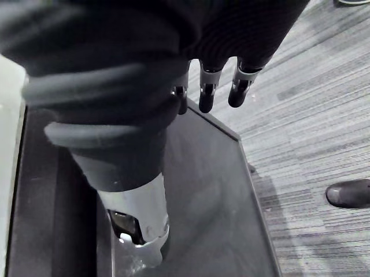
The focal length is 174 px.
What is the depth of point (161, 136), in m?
0.061
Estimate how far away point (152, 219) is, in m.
0.075
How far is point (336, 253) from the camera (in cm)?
45.5
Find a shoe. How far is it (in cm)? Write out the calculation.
Location: (347, 193)
Edge pixels: (347, 180), (347, 208)
Apparent size = 208 - 180 = 28 px
Actual size ≈ 7.2 cm
Distance from the camera = focal length × actual size / apparent size = 174 × 7.2 / 28 = 44.7 cm
